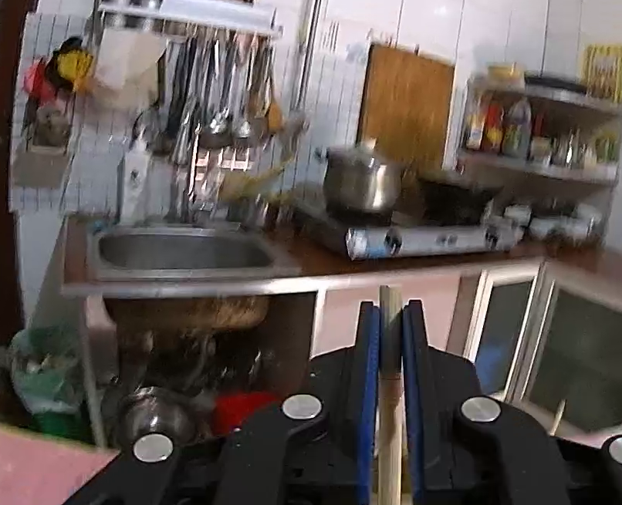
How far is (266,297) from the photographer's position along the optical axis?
4.035ft

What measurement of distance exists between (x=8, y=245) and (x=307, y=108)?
1.141 m

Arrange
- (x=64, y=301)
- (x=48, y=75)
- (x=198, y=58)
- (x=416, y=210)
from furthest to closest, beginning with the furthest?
(x=416, y=210) → (x=64, y=301) → (x=198, y=58) → (x=48, y=75)

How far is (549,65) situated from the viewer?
82.76 inches

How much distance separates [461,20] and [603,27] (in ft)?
2.451

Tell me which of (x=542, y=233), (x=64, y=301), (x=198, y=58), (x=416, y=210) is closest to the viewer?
(x=198, y=58)

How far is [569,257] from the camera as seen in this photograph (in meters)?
1.637

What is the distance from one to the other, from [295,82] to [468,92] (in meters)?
0.862

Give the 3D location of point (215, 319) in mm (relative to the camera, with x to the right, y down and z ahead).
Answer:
(-239, 168, 1167)

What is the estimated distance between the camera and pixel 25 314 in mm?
1407

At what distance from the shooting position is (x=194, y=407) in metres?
1.316

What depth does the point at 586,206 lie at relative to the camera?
6.471ft

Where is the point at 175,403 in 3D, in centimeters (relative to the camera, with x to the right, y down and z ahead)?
(-39.3, 43.1, 127.6)

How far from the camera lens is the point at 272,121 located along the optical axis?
59.93 inches

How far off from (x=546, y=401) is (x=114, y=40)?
191.4cm

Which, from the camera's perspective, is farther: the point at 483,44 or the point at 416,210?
the point at 483,44

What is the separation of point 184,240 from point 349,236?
1.529ft

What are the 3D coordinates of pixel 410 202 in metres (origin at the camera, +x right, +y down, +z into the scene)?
(0.363, -0.182, 1.707)

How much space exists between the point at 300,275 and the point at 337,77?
0.860m

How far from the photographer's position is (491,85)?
6.171ft

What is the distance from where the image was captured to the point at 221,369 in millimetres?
1556

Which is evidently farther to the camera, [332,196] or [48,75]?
[332,196]

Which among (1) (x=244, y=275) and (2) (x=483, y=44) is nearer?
(1) (x=244, y=275)
